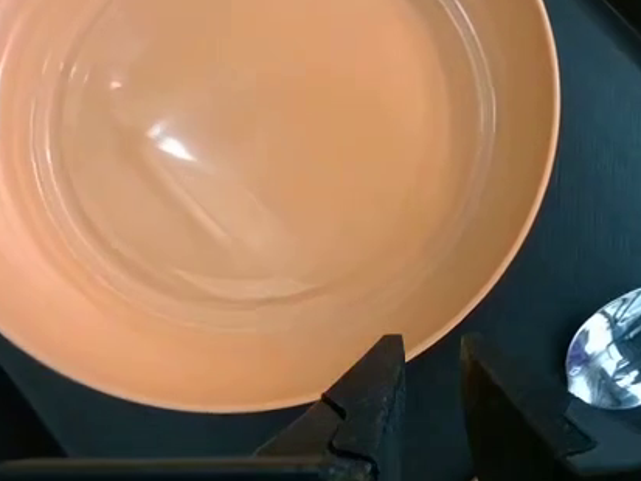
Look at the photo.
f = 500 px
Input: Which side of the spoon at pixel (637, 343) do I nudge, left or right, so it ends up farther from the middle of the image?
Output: left
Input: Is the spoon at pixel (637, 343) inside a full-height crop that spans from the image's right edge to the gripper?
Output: yes
